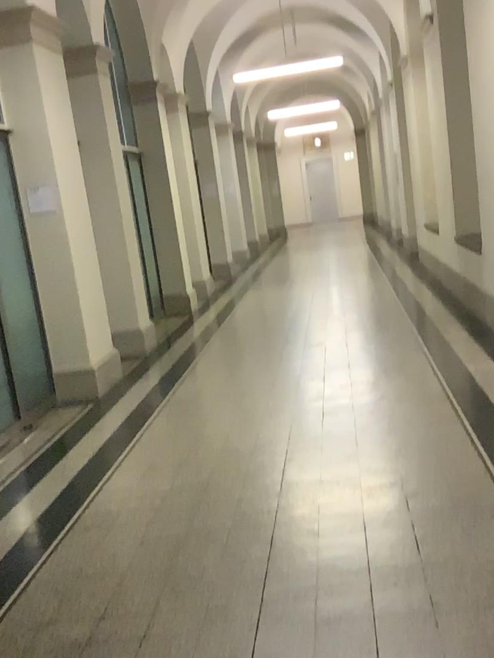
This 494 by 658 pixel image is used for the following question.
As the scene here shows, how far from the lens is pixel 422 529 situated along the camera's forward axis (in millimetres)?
3911

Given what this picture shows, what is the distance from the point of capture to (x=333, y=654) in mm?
2947

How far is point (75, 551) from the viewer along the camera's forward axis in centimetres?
419

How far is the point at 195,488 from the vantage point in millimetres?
4884

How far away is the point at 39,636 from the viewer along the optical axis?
337cm

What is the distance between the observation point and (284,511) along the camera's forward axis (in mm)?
4362

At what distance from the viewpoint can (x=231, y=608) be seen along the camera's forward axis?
3.38 m

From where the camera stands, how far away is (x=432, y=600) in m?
3.24
